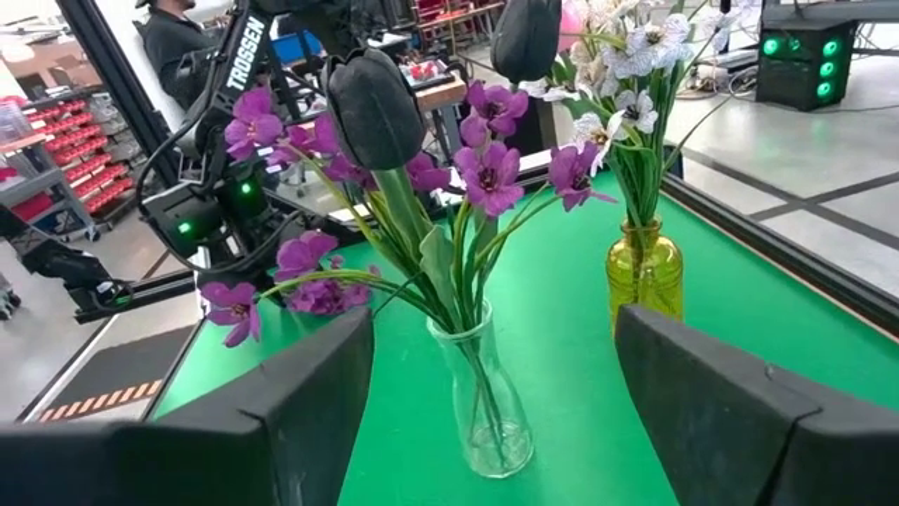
The left-right offset of the amber vase located at x=644, y=259 with respect to the end effector is 6 inches to the right.
Relative to the gripper's fingertips, the dark bloom located at x=372, y=107 is positioned 1 inch to the left, 2 inches up and 3 inches forward.
The photo places the amber vase located at x=644, y=259 at a depth of 16 inches.
